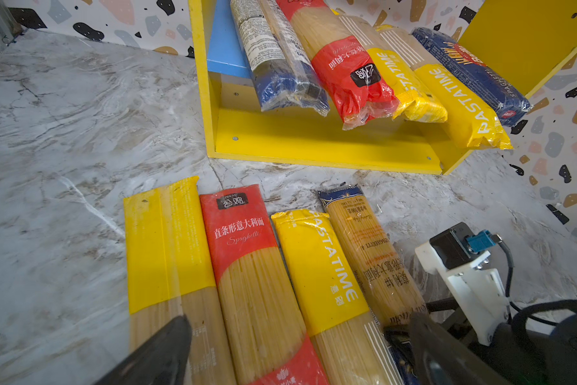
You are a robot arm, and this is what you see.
Operator: which way should the gripper go, right or left, to give the red floor pack at (250, 269) more room?
Robot: right
Operator: Seen from the wrist camera, is moving the plain yellow pack at (166, 252) toward the PASTATIME floor pack at (318, 269) a move to the right or to the left?
Robot: right
